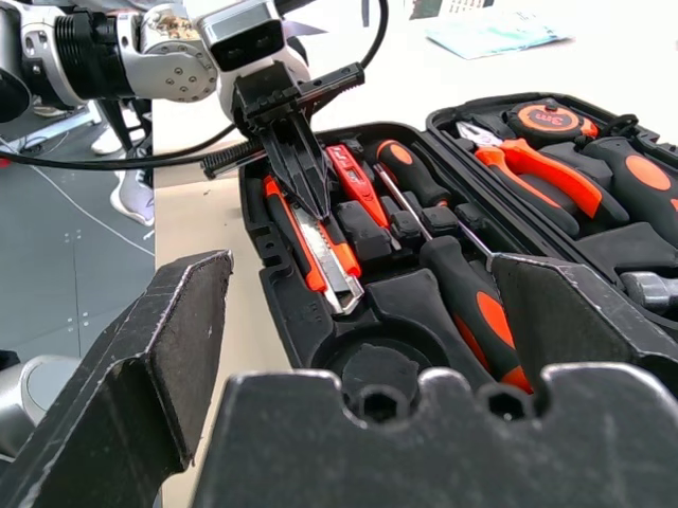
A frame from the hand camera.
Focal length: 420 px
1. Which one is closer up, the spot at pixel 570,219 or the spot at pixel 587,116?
spot at pixel 570,219
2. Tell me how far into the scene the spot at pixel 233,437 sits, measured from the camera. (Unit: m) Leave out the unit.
0.045
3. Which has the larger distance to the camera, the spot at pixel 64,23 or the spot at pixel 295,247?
spot at pixel 64,23
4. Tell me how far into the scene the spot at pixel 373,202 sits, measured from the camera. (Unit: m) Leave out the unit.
0.260
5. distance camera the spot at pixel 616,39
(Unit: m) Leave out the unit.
0.562
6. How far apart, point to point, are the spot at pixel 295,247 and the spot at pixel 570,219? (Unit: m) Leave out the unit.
0.154
